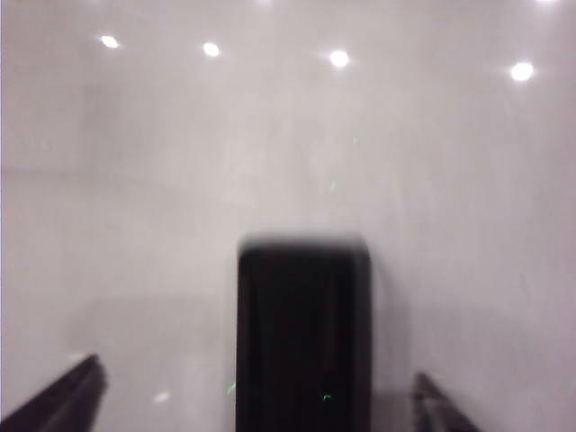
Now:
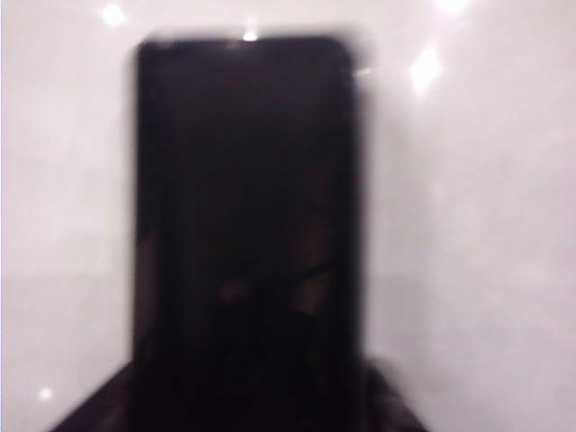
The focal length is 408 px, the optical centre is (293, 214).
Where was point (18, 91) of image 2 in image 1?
[185, 248]
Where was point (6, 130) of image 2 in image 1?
[178, 270]
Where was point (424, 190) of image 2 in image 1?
[426, 326]
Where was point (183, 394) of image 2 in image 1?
out of view
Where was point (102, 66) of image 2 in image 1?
[231, 236]
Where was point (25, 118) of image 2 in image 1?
[189, 263]
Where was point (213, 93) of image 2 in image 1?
[293, 276]
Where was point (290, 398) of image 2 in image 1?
out of view
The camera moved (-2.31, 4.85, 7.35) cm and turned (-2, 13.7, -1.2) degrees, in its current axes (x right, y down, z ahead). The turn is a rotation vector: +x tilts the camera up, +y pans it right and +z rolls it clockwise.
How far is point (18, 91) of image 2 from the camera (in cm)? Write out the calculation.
Same point in image 1: (185, 248)
Lens distortion: small
Corrected for the turn = (185, 248) rotated by (2, -13.7, 1.2) degrees = (71, 233)
Parallax in y = 233 - 91 = 142 px
Pixels from centre = 233 - 214 = 19 px
Depth = (focal length * move down - pixels from centre * move ahead) / parallax = (408 * 4.85 - 19 * 7.35) / 142 = (1978.8 - 139.65) / 142 = 1839.15 / 142 = 13.0 cm
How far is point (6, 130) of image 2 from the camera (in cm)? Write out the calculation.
Same point in image 1: (178, 270)
Lens distortion: small
Corrected for the turn = (178, 270) rotated by (2, -13.7, 1.2) degrees = (62, 257)
Parallax in y = 257 - 130 = 127 px
Pixels from centre = 257 - 214 = 43 px
Depth = (focal length * move down - pixels from centre * move ahead) / parallax = (408 * 4.85 - 43 * 7.35) / 127 = (1978.8 - 316.05) / 127 = 1662.75 / 127 = 13.1 cm
